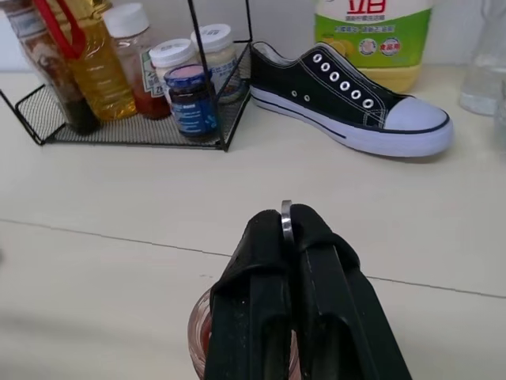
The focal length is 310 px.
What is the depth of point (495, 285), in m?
0.232
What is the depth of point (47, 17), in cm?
36.8
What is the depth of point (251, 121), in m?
0.431
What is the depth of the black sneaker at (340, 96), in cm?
38.3
